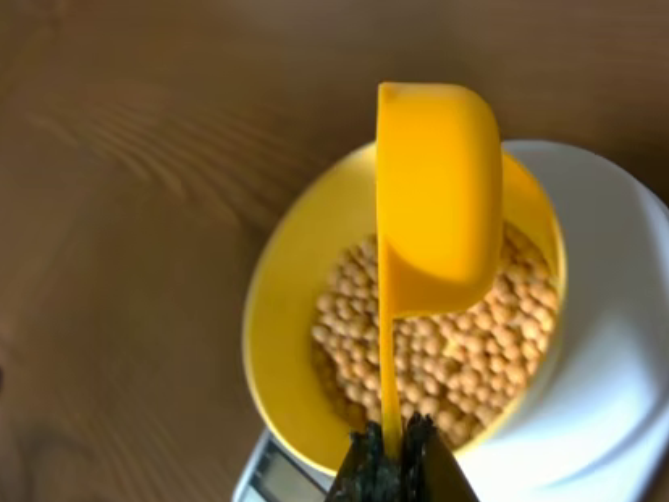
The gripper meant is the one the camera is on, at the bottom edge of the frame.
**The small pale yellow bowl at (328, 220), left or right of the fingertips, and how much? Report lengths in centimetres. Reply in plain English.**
Best guess: 2.2 centimetres left.

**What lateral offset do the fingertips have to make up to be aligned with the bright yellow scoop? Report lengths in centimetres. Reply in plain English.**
Best guess: 1.3 centimetres right.

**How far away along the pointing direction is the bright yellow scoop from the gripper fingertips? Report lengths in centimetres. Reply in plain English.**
4.5 centimetres from the fingertips.

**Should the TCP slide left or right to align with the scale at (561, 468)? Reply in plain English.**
Right, I think.

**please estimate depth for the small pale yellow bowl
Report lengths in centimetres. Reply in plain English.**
I'd say 21.0 centimetres.

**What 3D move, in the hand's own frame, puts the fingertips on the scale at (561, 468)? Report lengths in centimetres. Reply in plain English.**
Go 5.9 centimetres right, 5.5 centimetres down and 6.1 centimetres forward.

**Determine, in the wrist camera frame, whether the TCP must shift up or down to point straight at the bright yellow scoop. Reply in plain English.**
I'd say up.

